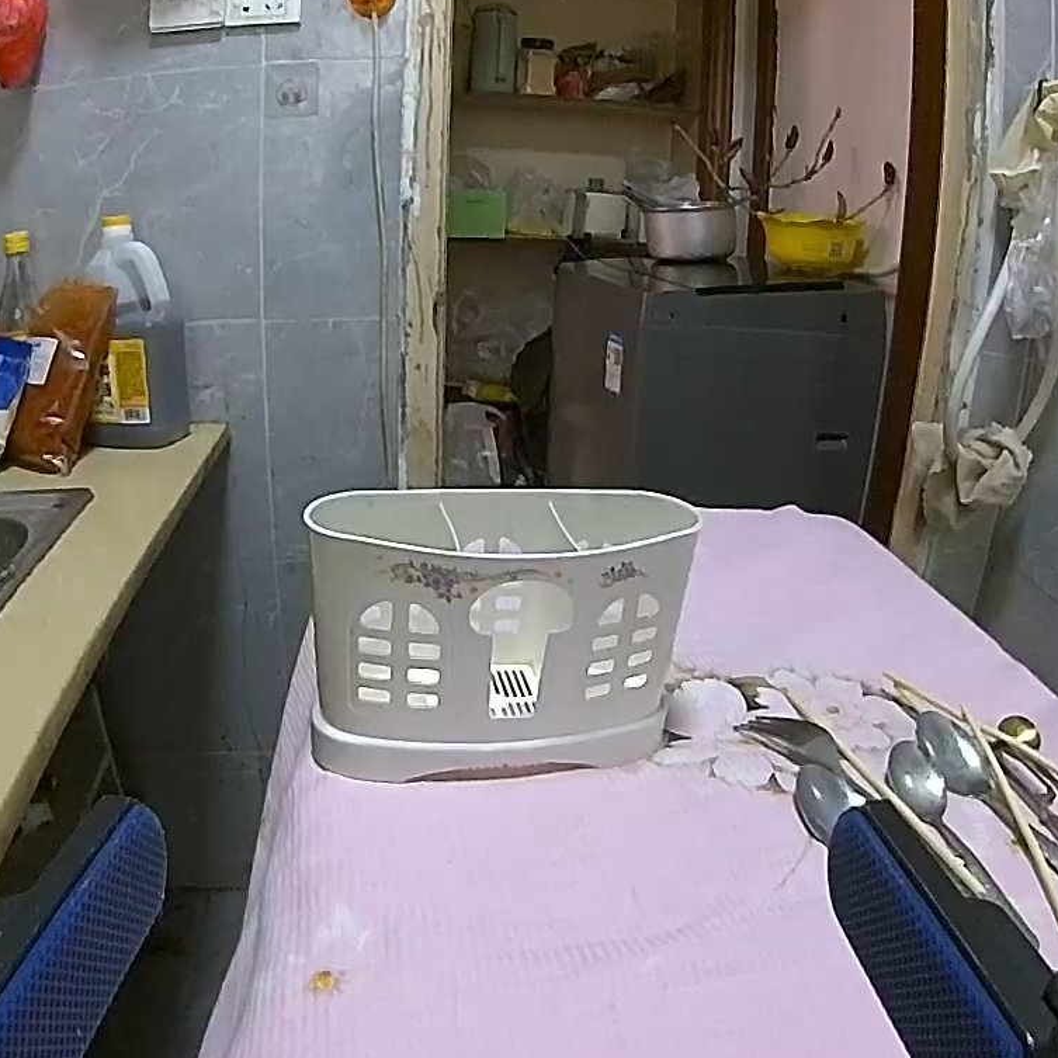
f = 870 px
To fit around the basket @ (492,631), the fingers should spread 17.4 centimetres.
The z-distance from the camera to the spoon @ (913,777) is 39.7 centimetres.
Measured from the camera, the basket @ (492,631) is 38.8 centimetres away.
Going straight from the spoon @ (913,777) to the basket @ (492,631) covers 22.8 centimetres.
